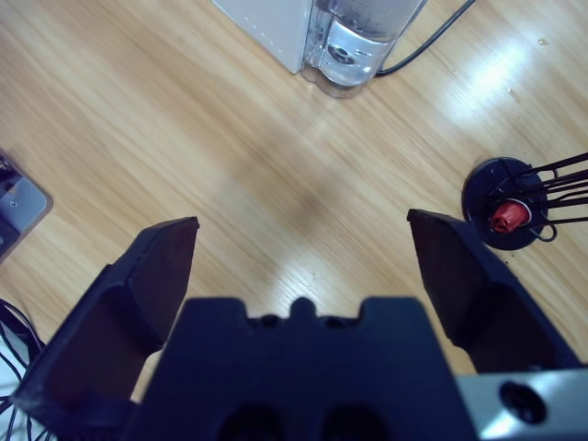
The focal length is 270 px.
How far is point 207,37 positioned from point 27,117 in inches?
8.06

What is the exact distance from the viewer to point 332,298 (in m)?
0.297

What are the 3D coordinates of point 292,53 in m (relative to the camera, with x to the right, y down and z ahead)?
(-0.009, -0.180, 0.273)

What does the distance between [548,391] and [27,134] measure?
41.4 centimetres

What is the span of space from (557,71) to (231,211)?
45.9cm

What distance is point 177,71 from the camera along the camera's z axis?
291 mm

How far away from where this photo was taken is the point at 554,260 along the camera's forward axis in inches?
13.07

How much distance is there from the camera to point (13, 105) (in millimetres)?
269

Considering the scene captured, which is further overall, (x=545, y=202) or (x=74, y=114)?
(x=545, y=202)

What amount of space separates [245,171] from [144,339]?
0.231m

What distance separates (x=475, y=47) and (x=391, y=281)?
31.0 centimetres

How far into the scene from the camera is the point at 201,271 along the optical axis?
28.3 cm

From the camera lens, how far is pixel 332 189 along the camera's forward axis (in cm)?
30.4

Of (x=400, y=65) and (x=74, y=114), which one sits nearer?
(x=74, y=114)

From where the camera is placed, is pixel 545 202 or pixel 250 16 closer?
pixel 250 16

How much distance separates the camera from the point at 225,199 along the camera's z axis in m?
0.289

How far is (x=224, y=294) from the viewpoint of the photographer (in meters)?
0.284

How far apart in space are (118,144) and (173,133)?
5.5 centimetres

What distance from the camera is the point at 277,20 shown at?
0.249 m

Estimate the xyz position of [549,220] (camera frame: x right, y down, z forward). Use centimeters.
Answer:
(29.4, -1.6, 31.8)

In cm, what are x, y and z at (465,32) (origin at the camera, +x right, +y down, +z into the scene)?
(20.4, -25.0, 33.4)
